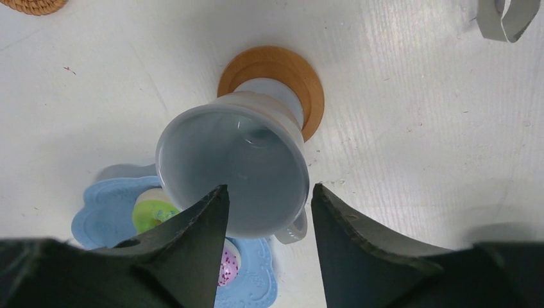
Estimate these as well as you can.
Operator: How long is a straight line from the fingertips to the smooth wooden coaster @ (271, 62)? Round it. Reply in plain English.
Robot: It's 11 cm.
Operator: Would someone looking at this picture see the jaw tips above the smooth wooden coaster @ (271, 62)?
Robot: No.
